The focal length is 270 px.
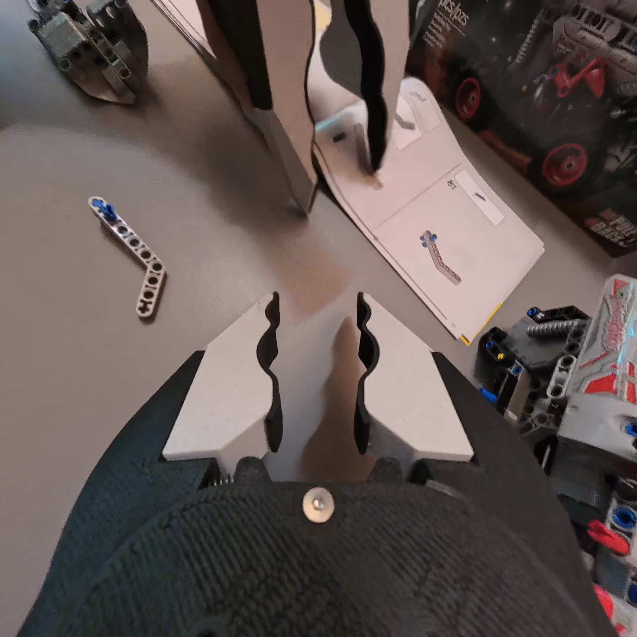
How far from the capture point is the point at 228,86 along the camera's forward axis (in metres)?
0.191

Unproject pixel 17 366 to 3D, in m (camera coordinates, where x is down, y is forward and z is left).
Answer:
(0.022, 0.125, 0.140)

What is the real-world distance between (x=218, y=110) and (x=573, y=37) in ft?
0.776

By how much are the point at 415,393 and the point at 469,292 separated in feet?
0.503

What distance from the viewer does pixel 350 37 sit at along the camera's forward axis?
5.71 inches

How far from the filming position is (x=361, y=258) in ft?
0.601

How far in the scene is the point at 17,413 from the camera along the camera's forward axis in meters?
0.121

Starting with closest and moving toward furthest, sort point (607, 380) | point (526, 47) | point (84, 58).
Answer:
1. point (607, 380)
2. point (84, 58)
3. point (526, 47)

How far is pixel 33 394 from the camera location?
0.405 feet

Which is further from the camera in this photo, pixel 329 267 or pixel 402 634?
pixel 329 267

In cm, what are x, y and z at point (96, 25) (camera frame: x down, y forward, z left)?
(-17.5, 16.0, 13.3)

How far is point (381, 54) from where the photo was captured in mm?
137

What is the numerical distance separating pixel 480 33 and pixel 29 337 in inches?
13.56

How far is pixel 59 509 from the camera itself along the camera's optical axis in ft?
0.381

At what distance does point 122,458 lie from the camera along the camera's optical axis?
61 millimetres

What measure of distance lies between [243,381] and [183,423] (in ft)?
0.061

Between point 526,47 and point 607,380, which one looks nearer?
point 607,380
